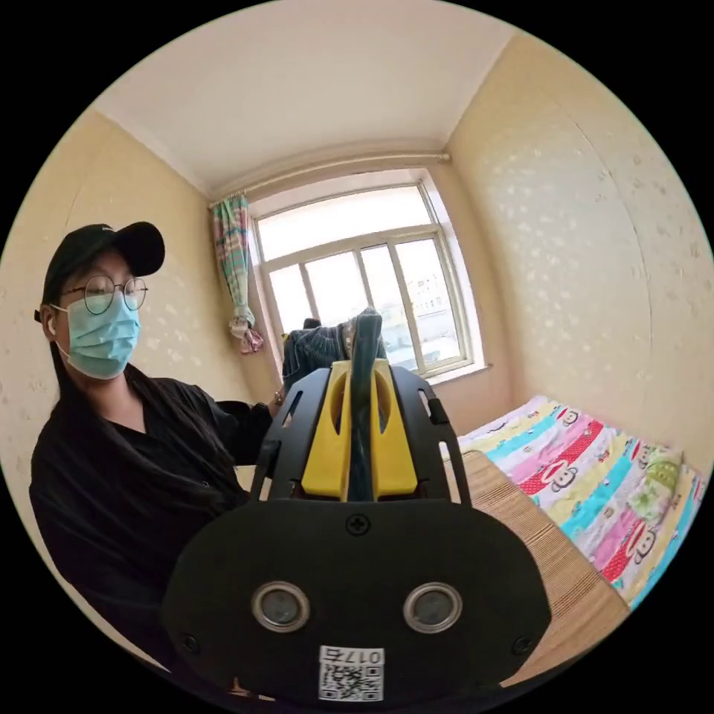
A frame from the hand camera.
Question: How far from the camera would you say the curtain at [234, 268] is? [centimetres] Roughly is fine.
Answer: 153 cm

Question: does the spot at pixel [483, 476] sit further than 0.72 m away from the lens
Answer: yes

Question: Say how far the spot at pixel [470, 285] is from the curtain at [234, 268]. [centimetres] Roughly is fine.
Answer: 213 cm

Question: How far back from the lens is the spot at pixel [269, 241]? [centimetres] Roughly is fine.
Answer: 186 cm

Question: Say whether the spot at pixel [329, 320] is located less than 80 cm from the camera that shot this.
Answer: no

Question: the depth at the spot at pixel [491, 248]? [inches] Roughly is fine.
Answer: 62 in

